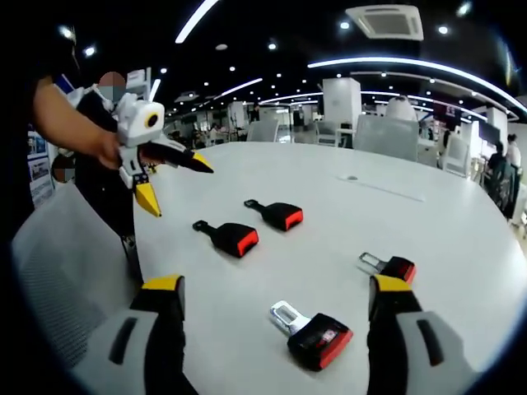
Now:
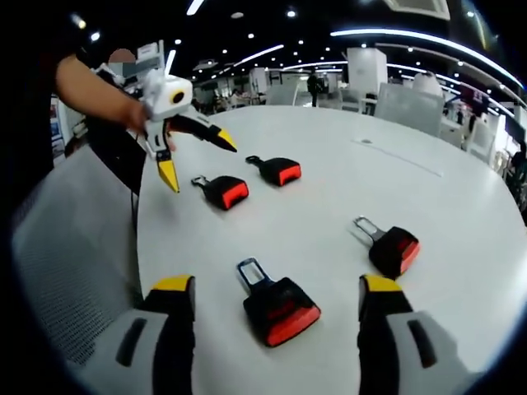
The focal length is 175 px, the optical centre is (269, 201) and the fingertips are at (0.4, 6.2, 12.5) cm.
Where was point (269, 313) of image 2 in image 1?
[315, 344]
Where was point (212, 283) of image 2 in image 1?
[247, 329]
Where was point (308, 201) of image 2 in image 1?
[314, 243]
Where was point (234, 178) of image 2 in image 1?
[242, 226]
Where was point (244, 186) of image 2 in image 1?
[255, 233]
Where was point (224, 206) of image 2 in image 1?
[238, 254]
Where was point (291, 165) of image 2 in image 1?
[294, 211]
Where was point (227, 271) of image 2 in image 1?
[260, 317]
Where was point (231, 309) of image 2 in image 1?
[274, 349]
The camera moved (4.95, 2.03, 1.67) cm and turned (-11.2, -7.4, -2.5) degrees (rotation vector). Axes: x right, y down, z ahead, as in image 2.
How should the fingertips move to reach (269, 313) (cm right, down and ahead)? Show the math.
Same point in image 1: (315, 344)
Lens distortion: too large to triangulate
Depth ≈ 10.6 cm
Right of the camera ≈ 0.0 cm
Down from the camera ≈ 8.0 cm
From the fingertips = (right, down, depth) - fingertips = (0.0, 8.0, 10.6) - (0.4, 6.2, 12.5) = (-0.4, 1.8, -1.9) cm
Between the fingers? no
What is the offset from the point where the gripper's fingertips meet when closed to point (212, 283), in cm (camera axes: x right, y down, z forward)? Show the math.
Same point in image 1: (247, 329)
Lens distortion: significant, but it mostly cancels in the depth
Without the rotation = (247, 329) rotated by (11.2, 7.4, 2.5) degrees = (267, 281)
Disparity in x = 267 - 212 = 55 px
Pixels from centre = 267 - 269 = -2 px
Depth = (focal length × move right - pixels from centre × move ahead) / disparity = (175 × 4.95 - (-2) × 1.67) / 55 = (866.25 - (-3.34)) / 55 = 869.59 / 55 = 15.8 cm
Right of the camera ≈ -5.9 cm
Down from the camera ≈ 8.4 cm
From the fingertips = (right, down, depth) - fingertips = (-5.9, 8.4, 15.8) - (0.4, 6.2, 12.5) = (-6.3, 2.2, 3.3) cm
Between the fingers? no
